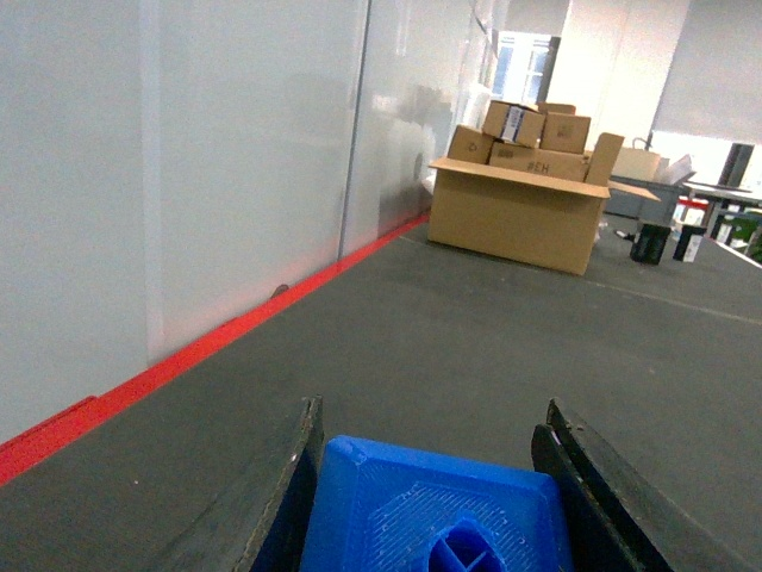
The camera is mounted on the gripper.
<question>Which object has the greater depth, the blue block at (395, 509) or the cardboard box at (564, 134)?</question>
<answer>Measured from the camera, the farther of the blue block at (395, 509) and the cardboard box at (564, 134) is the cardboard box.</answer>
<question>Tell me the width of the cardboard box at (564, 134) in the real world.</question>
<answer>To grasp the cardboard box at (564, 134), the gripper must open about 0.117 metres.</answer>
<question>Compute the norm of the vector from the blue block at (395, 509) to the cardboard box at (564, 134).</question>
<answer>Going straight from the blue block at (395, 509) to the cardboard box at (564, 134) covers 1.410 metres.</answer>
